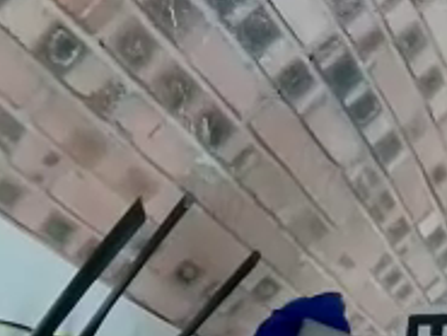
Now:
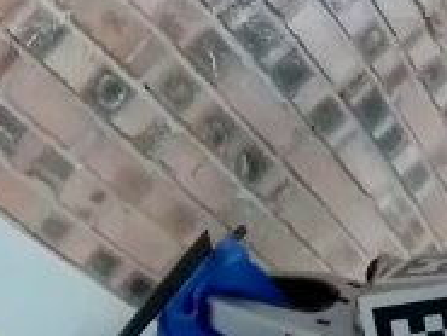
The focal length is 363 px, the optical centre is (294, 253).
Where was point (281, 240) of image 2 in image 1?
[245, 209]
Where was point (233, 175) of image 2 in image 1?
[193, 139]
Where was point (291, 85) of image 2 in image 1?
[257, 45]
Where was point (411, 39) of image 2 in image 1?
[389, 3]
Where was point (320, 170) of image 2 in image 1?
[286, 136]
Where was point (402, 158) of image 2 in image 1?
[374, 127]
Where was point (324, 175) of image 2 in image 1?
[291, 142]
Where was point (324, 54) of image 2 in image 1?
[294, 13]
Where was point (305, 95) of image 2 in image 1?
[272, 56]
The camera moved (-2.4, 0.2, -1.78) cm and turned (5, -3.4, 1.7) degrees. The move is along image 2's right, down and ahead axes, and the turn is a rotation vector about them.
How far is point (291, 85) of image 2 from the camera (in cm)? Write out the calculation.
In image 1: (257, 45)
Lens distortion: too large to triangulate
Depth by eye ≈ 46.1 cm
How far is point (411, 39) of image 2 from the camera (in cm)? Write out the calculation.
In image 1: (389, 3)
Lens distortion: too large to triangulate
Depth by eye ≈ 48.4 cm
